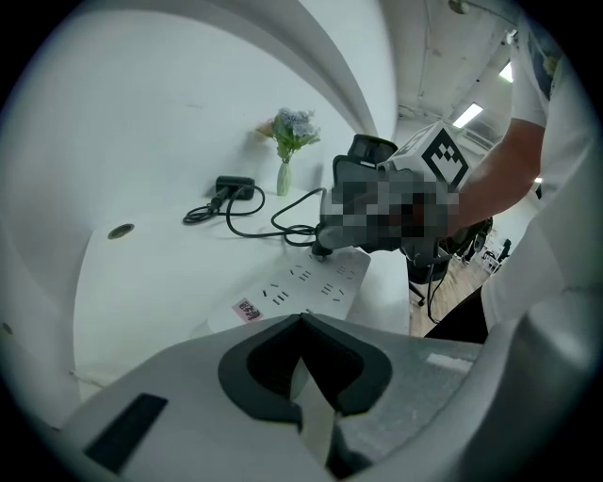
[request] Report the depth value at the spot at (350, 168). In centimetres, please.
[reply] Approx. 92.5 cm.
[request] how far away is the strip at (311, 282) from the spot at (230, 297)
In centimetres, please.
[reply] Approx. 9.7 cm.
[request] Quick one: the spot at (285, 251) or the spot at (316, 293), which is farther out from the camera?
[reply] The spot at (285, 251).
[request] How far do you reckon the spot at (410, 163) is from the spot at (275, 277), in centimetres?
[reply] Approx. 18.9 cm.
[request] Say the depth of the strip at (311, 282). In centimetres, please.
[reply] Approx. 15.4 cm.
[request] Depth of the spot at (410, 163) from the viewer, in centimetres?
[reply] Approx. 11.5 cm.
